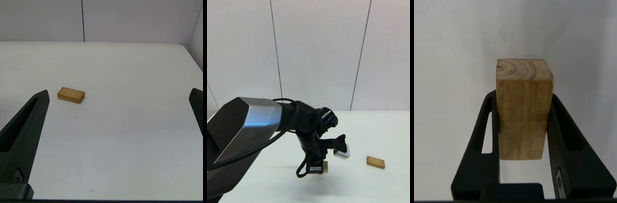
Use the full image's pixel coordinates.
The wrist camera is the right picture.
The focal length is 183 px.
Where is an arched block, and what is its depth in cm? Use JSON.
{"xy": [523, 107], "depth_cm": 10.5}
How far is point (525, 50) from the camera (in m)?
0.144
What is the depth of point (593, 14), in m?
0.128
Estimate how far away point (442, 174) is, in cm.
22.0
